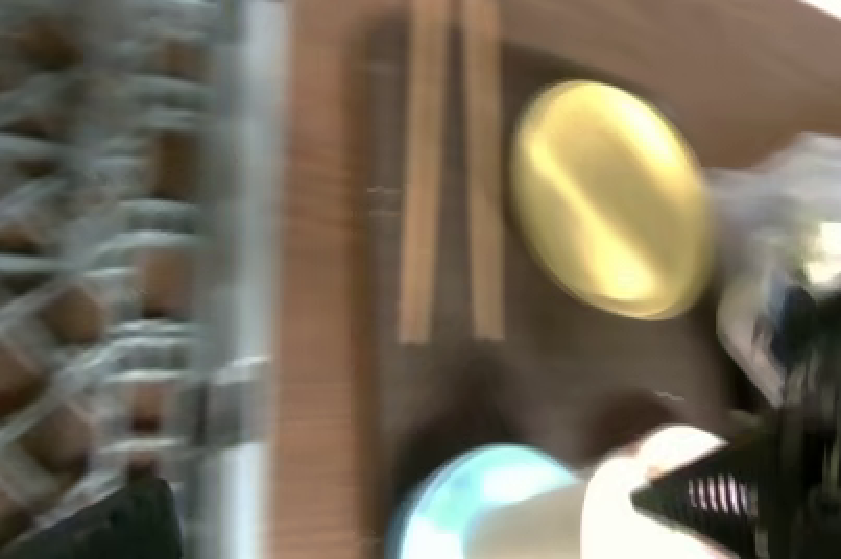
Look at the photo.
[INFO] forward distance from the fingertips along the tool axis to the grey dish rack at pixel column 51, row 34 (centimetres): 27.1
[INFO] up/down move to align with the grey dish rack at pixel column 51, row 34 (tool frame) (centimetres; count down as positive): -3.5
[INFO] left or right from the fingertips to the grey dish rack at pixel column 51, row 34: left
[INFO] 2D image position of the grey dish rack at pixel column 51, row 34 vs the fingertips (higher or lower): higher
